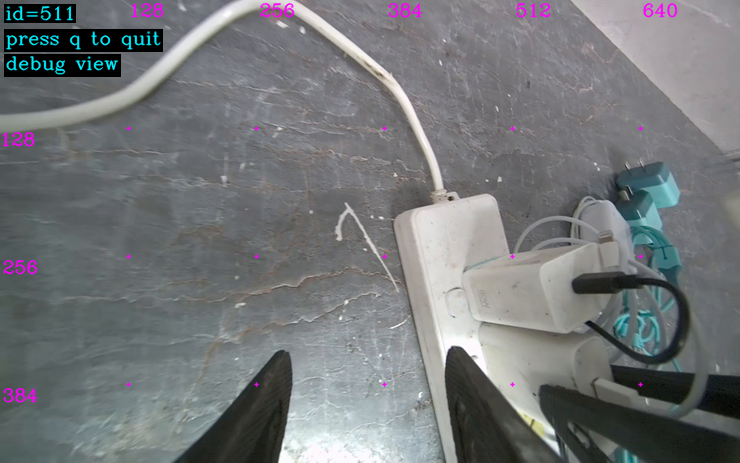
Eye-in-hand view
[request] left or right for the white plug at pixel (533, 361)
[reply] Right.
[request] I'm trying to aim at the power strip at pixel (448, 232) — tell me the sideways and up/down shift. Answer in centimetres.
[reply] Right: 5.6 cm, up: 0.0 cm.
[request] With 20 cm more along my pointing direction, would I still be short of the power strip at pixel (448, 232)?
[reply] No.
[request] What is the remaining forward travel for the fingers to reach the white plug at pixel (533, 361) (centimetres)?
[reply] About 3.0 cm.
